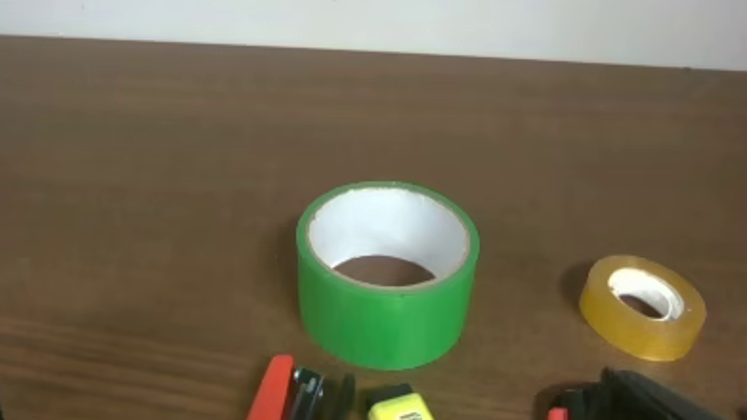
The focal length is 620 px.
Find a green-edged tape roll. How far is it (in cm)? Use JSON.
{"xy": [386, 327], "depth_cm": 28.0}
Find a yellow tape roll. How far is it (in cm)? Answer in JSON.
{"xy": [627, 279], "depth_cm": 32.4}
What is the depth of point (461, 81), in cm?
56.0
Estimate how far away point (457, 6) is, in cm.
58.5
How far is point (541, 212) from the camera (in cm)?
39.8
